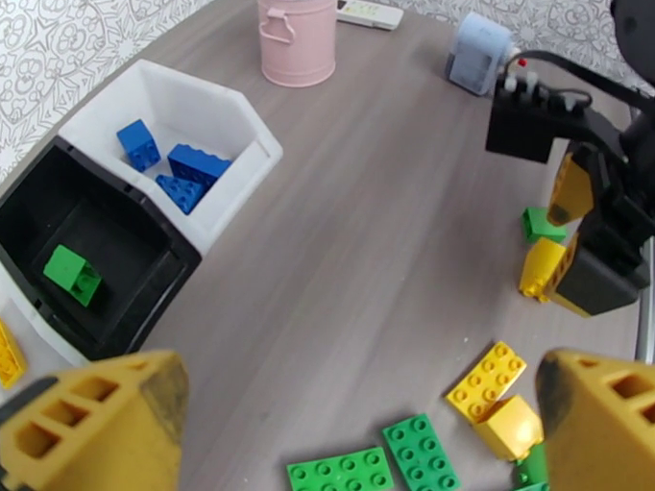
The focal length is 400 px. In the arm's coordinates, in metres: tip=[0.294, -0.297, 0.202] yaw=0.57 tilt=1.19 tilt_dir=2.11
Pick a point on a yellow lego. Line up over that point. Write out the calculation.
Yellow lego: at (477, 392)
Going straight down, the gripper lands at: (339, 438)
Offset right in the image ≈ 0.100 m
Offset up in the image ≈ 0.028 m
Image right, in the arm's axes = (cos(yaw), sin(yaw)) = (cos(0.57), sin(0.57)) = (0.842, 0.540)
Image up, in the arm's axes = (-sin(yaw), cos(yaw)) = (-0.540, 0.842)
Move = offset right × image right + offset up × image up = 0.100 × (0.842, 0.540) + 0.028 × (-0.540, 0.842) = (0.069, 0.078) m
New position = tip + move = (0.294, -0.297) + (0.069, 0.078) = (0.363, -0.219) m
Distance to move = √(0.069² + 0.078²) = 0.104 m
Lined up already (within 0.02 m)? 0.104 ≥ 0.02, so no
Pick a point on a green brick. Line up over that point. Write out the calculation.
Green brick: at (357, 471)
Going straight down, the gripper lands at: (339, 438)
Offset right in the image ≈ 0.011 m
Offset up in the image ≈ -0.026 m
Image right, in the arm's axes = (cos(yaw), sin(yaw)) = (cos(0.57), sin(0.57)) = (0.842, 0.540)
Image up, in the arm's axes = (-sin(yaw), cos(yaw)) = (-0.540, 0.842)
Move = offset right × image right + offset up × image up = 0.011 × (0.842, 0.540) + (-0.026) × (-0.540, 0.842) = (0.023, -0.016) m
New position = tip + move = (0.294, -0.297) + (0.023, -0.016) = (0.317, -0.313) m
Distance to move = √(0.023² + (-0.016)²) = 0.028 m
Lined up already (within 0.02 m)? 0.028 ≥ 0.02, so no
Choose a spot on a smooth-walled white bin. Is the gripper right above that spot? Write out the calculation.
Smooth-walled white bin: at (189, 110)
Going straight down, the gripper lands at: (339, 438)
Offset right in the image ≈ -0.150 m
Offset up in the image ≈ 0.268 m
Image right, in the arm's axes = (cos(yaw), sin(yaw)) = (cos(0.57), sin(0.57)) = (0.842, 0.540)
Image up, in the arm's axes = (-sin(yaw), cos(yaw)) = (-0.540, 0.842)
Move = offset right × image right + offset up × image up = -0.150 × (0.842, 0.540) + 0.268 × (-0.540, 0.842) = (-0.271, 0.145) m
New position = tip + move = (0.294, -0.297) + (-0.271, 0.145) = (0.023, -0.152) m
Distance to move = √((-0.271)² + 0.145²) = 0.307 m
Lined up (within 0.02 m)? 0.307 ≥ 0.02, so no
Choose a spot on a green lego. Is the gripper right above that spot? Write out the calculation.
Green lego: at (413, 443)
Going straight down, the gripper lands at: (339, 438)
Offset right in the image ≈ 0.048 m
Offset up in the image ≈ -0.007 m
Image right, in the arm's axes = (cos(yaw), sin(yaw)) = (cos(0.57), sin(0.57)) = (0.842, 0.540)
Image up, in the arm's axes = (-sin(yaw), cos(yaw)) = (-0.540, 0.842)
Move = offset right × image right + offset up × image up = 0.048 × (0.842, 0.540) + (-0.007) × (-0.540, 0.842) = (0.044, 0.020) m
New position = tip + move = (0.294, -0.297) + (0.044, 0.020) = (0.338, -0.277) m
Distance to move = √(0.044² + 0.020²) = 0.048 m
Lined up (within 0.02 m)? 0.048 ≥ 0.02, so no
